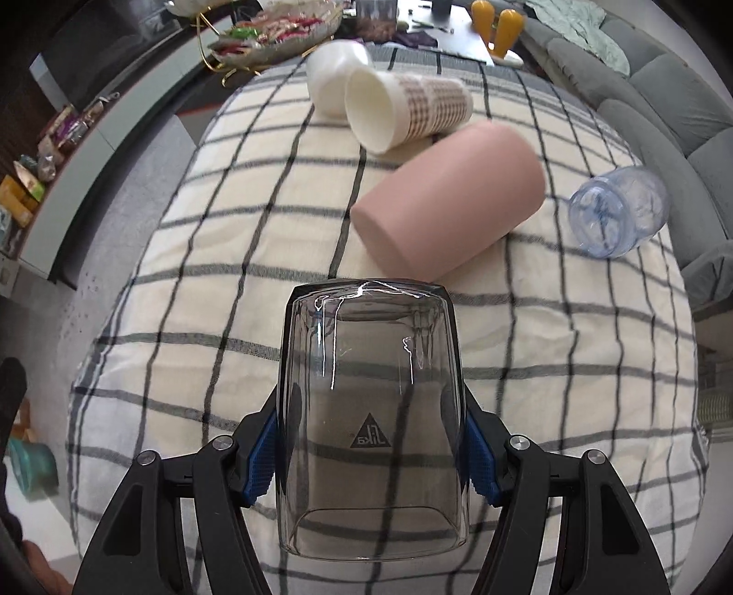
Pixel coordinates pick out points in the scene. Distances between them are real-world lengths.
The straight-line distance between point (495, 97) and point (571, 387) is 32 cm.
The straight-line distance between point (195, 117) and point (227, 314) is 56 cm.
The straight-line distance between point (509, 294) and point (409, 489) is 14 cm.
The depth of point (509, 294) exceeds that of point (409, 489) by 10 cm.
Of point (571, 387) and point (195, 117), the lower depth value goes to point (571, 387).
